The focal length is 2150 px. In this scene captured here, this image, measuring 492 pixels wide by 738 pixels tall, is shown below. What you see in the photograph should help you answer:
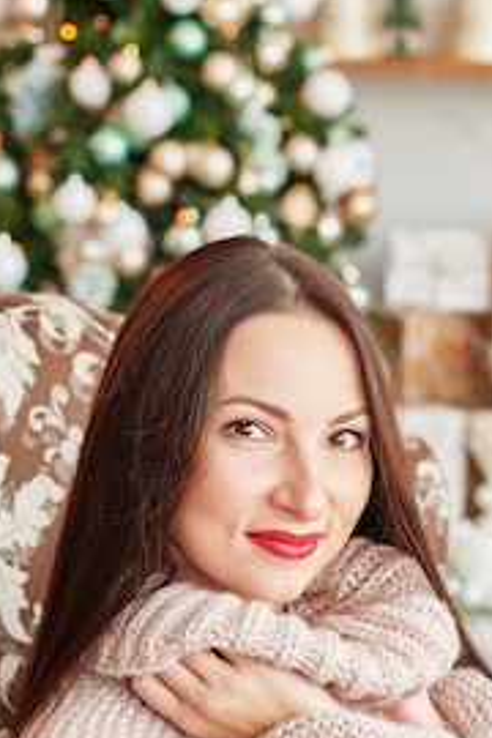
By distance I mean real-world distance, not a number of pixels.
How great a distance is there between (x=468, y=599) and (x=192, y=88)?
1116 millimetres

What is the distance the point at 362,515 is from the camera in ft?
5.24

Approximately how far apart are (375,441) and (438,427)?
76.0 inches

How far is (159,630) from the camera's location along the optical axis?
54.5 inches

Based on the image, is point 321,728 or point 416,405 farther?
point 416,405

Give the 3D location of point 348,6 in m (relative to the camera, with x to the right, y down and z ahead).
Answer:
(0.18, -0.64, 3.86)

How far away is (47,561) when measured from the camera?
1.74 meters

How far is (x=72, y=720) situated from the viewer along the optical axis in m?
1.38

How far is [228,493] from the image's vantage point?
4.69ft

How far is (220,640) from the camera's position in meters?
1.39

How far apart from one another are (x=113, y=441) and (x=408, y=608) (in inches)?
9.4

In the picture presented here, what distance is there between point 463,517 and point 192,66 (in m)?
0.87

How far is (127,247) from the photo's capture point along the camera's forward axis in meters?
3.54

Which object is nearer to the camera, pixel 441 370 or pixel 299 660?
pixel 299 660

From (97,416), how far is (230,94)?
7.00 ft

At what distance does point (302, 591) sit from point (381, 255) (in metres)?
2.57

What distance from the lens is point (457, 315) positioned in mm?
3828

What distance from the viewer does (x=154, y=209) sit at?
12.0 ft

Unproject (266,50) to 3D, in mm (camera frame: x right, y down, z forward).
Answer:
(34, -526, 3599)

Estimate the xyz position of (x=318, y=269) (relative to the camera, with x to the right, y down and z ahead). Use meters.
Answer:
(0.05, -0.07, 1.50)

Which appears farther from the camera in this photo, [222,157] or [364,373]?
[222,157]
